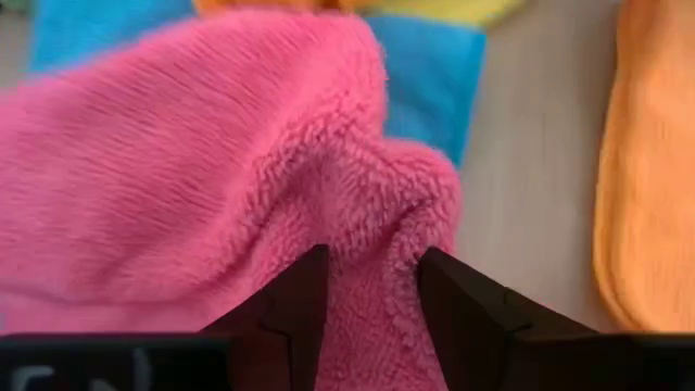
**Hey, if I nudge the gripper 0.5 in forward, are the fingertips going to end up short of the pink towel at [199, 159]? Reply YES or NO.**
YES

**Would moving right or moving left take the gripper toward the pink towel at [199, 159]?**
Left

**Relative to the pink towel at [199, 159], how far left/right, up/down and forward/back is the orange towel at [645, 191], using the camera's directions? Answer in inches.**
6.4 in right, 0.4 in down, 0.4 in forward

